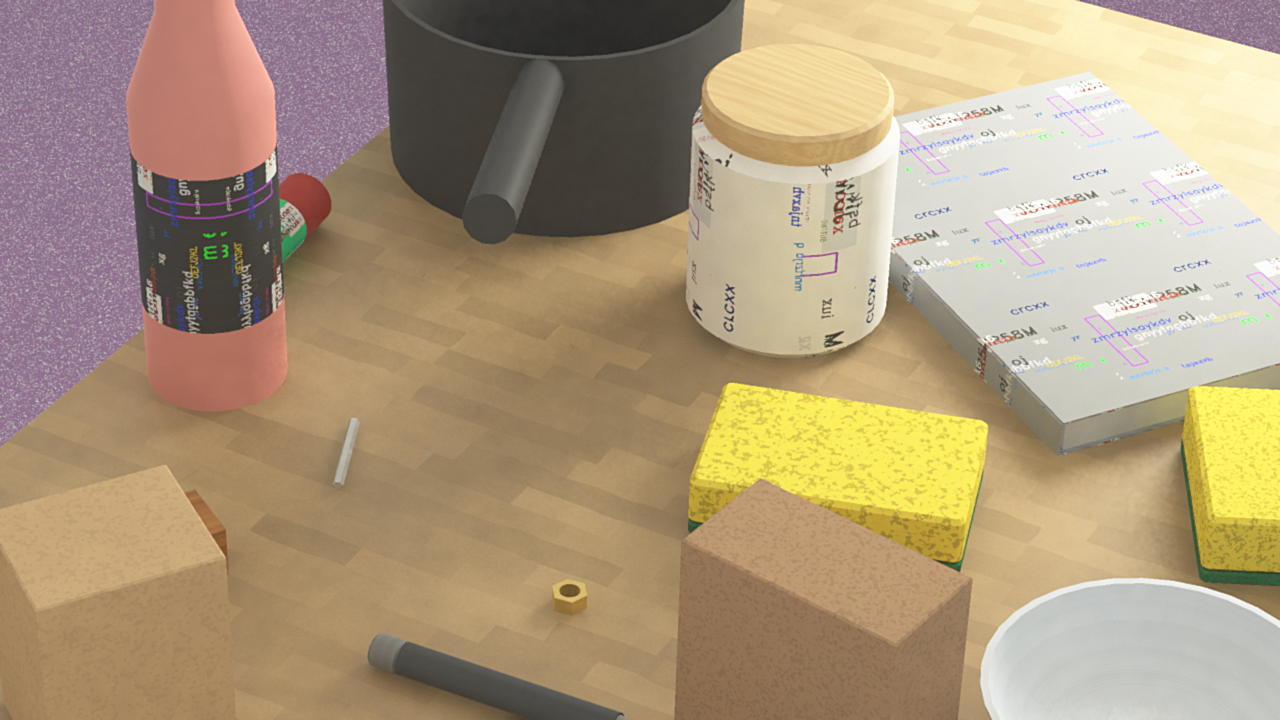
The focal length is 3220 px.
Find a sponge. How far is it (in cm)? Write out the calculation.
Pixel: (847, 464)
Edges: (699, 456), (977, 496)
Apparent size = sqrt((977 - 699)**2 + (496 - 456)**2) = 281 px
True size ~ 11.3 cm
Distance = focal length * true size / apparent size = 3220 * 11.3 / 281 = 129.5 cm
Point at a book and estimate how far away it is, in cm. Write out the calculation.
Pixel: (1081, 260)
Edges: (909, 302), (1262, 220)
Apparent size = sqrt((1262 - 909)**2 + (302 - 220)**2) = 362 px
True size ~ 17.4 cm
Distance = focal length * true size / apparent size = 3220 * 17.4 / 362 = 154.8 cm
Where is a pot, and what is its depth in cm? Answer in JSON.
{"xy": [584, 103], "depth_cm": 144.2}
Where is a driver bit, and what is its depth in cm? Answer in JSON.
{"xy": [345, 453], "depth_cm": 133.7}
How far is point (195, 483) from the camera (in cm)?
132.4
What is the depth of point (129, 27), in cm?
331.5
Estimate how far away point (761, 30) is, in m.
1.65
